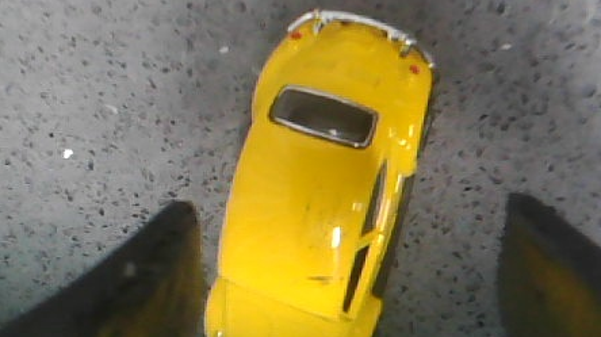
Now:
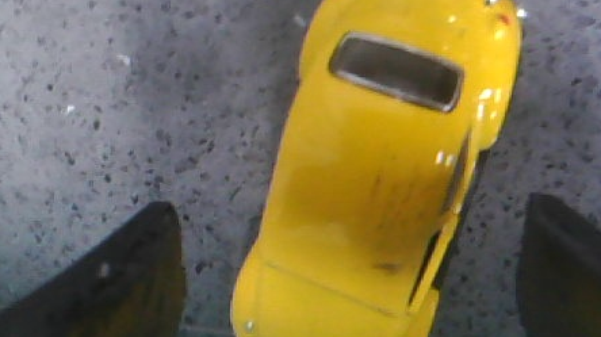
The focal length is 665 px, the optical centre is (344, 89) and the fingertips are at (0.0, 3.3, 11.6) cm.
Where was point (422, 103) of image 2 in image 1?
[342, 141]
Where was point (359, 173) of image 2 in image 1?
[293, 202]
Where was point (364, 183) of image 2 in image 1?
[298, 209]
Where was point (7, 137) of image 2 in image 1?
[16, 179]
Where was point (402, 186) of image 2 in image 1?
[327, 210]
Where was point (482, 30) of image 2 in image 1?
[395, 79]
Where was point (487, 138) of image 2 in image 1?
[404, 168]
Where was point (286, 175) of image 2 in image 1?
[237, 205]
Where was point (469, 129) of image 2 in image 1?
[384, 161]
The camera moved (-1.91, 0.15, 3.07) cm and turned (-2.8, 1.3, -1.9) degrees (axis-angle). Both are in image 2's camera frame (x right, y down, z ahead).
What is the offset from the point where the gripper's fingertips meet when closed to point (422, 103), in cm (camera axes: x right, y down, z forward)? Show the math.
Same point in image 1: (342, 141)
Lens distortion: small
Corrected for the turn = (342, 141) rotated by (2.8, -1.3, 1.9) degrees = (326, 108)
Parallax in x = 326 - 422 = -96 px
Pixels from centre = 326 - 344 = -18 px
Depth = (focal length * move right - pixels from centre * move ahead) / parallax = (665 * (-1.91) - (-18) * 3.07) / (-96) = (-1270.15 - (-55.26)) / (-96) = -1214.89 / (-96) = 12.7 cm
Right of the camera = (x - centre x) * depth / focal length = (422 - 344) * 12.7 / 665 = 1.5 cm
Down from the camera = (y - centre y) * depth / focal length = (103 - 89) * 12.7 / 665 = 0.3 cm
From the fingertips = (right, down, depth) - fingertips = (1.5, 0.3, 12.7) - (0.0, 3.3, 11.6) = (1.5, -3.0, 1.1) cm
Between the fingers? no
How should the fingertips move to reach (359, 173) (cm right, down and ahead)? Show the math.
Same point in image 1: (293, 202)
Lens distortion: small
Corrected for the turn = (293, 202) rotated by (2.8, -1.3, 1.9) degrees = (275, 167)
Parallax in x = 275 - 359 = -84 px
Pixels from centre = 275 - 344 = -69 px
Depth = (focal length * move right - pixels from centre * move ahead) / parallax = (665 * (-1.91) - (-69) * 3.07) / (-84) = (-1270.15 - (-211.83)) / (-84) = -1058.32 / (-84) = 12.6 cm
Right of the camera = (x - centre x) * depth / focal length = (359 - 344) * 12.6 / 665 = 0.3 cm
Down from the camera = (y - centre y) * depth / focal length = (173 - 89) * 12.6 / 665 = 1.6 cm
From the fingertips = (right, down, depth) - fingertips = (0.3, 1.6, 12.6) - (0.0, 3.3, 11.6) = (0.3, -1.7, 1.0) cm
Between the fingers? maybe
